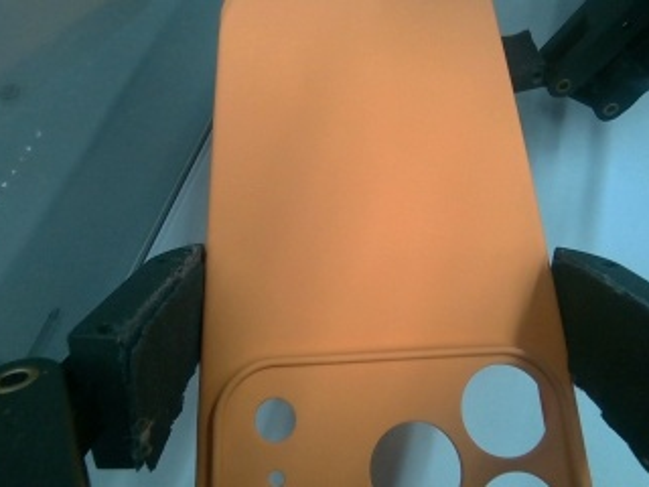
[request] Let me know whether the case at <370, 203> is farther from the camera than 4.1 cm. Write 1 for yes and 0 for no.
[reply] 1
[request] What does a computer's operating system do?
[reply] It manages the computer's hardware and lets other programs run on it.
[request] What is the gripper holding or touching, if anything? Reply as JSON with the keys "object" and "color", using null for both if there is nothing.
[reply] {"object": "phone case", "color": "orange"}
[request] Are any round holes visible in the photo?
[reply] Yes, there are several.
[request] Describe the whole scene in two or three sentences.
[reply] An orange phone case with camera cutouts fills the middle of the view, with dark, worn gripper fingers on its left and right sides. Another dark jointed part is at the top right. The background is a plain pale bluish surface, with a darker grey-blue area on the left.
